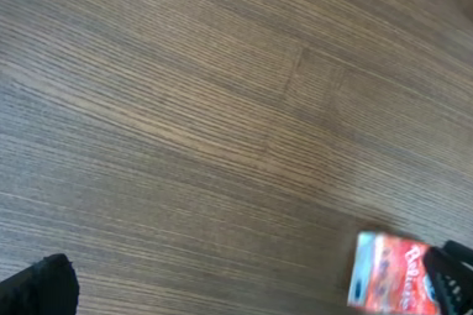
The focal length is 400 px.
Whether the red packet is to the gripper's right. (yes/no)
Yes.
Seen from my wrist camera, is the red packet above or below my line, and how far? No need to be exact.
Down by 158 millimetres.
Looking down the gripper's axis, how far ahead of the tips is the red packet? No need to be exact.
142 millimetres.
